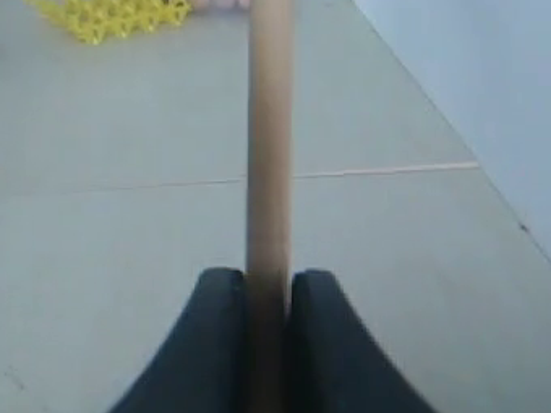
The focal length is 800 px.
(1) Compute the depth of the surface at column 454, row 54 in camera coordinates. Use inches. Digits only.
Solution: 35.3
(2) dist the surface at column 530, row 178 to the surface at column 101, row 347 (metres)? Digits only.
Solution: 0.398
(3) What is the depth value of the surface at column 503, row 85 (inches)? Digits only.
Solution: 30.3
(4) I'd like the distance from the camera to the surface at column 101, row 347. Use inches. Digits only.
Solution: 24.1
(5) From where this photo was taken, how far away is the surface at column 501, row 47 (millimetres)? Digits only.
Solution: 767
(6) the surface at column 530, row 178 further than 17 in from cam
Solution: yes
